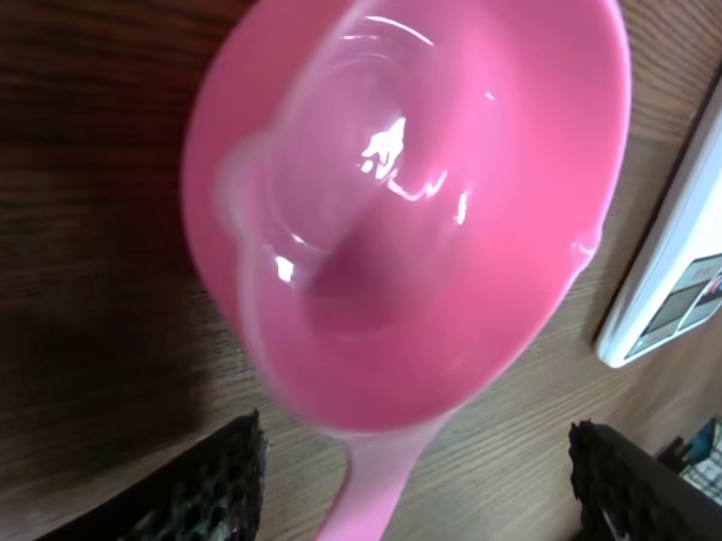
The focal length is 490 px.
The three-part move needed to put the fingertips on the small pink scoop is 0.003 meters left, 0.055 meters up and 0.023 meters forward.
